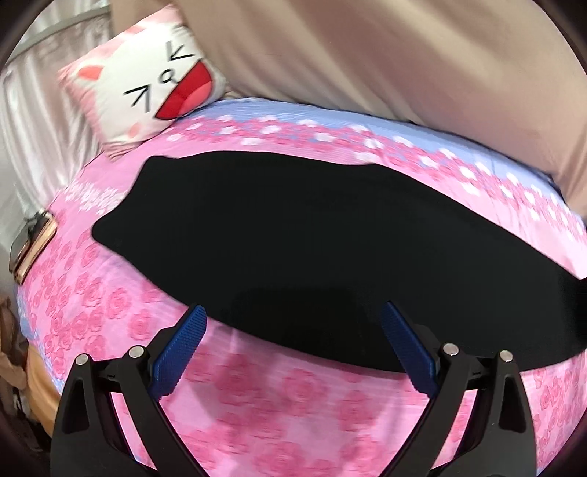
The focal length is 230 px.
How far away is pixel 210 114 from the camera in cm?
46.4

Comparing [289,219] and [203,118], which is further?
[203,118]

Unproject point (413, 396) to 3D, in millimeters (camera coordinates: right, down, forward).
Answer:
(89, 117, 117)

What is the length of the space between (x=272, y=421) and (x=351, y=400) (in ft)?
0.184

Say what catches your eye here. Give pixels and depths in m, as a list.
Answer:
- bed (109, 293): 0.172 m
- pants (293, 239): 0.201 m

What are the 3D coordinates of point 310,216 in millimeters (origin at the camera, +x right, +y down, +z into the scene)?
(16, -21, 216)

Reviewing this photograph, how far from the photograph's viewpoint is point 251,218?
217 millimetres

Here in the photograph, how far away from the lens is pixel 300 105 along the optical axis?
1.531ft

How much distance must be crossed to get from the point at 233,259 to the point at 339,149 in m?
0.244

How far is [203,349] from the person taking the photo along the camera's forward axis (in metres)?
0.148

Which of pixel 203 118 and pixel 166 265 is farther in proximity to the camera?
pixel 203 118

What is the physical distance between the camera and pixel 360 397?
0.406ft

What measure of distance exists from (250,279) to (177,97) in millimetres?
477

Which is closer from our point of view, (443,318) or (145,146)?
(443,318)

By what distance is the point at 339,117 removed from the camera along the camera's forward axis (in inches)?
16.42

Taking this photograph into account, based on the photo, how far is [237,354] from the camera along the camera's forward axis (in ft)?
0.485

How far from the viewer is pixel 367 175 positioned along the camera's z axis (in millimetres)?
249

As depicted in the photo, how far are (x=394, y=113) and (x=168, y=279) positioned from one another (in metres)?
0.495
